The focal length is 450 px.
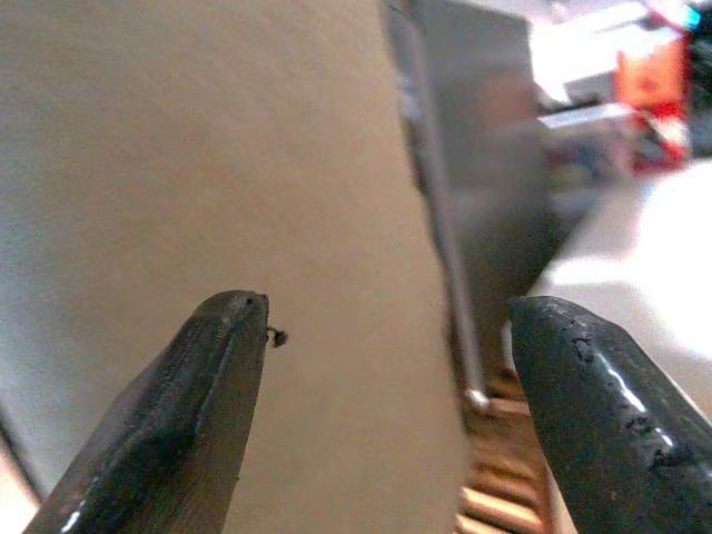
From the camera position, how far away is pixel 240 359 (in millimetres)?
80

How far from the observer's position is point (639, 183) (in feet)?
2.826

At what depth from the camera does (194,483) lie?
61mm

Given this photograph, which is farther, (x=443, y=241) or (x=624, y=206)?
(x=624, y=206)

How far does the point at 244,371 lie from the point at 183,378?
18 mm

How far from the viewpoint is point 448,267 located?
49.7 cm

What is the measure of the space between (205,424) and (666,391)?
64 mm

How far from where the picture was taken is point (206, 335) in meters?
0.074

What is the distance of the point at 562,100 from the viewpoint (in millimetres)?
862

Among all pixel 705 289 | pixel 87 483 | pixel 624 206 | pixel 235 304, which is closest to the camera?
pixel 87 483

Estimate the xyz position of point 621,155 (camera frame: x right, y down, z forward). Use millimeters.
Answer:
(513, -205, 868)

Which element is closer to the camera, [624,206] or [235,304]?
[235,304]

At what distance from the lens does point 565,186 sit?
0.858 meters

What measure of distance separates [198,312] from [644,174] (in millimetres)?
1009

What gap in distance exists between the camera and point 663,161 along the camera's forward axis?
87.9 centimetres

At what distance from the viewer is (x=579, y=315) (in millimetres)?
80

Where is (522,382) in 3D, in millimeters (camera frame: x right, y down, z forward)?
(36, 26, 96)

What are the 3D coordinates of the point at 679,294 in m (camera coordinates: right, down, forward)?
(0.294, 0.030, 0.407)

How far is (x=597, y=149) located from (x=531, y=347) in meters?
0.924

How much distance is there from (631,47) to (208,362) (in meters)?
1.136

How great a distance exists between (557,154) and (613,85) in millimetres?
221

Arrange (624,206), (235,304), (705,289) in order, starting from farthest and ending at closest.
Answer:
(624,206)
(705,289)
(235,304)
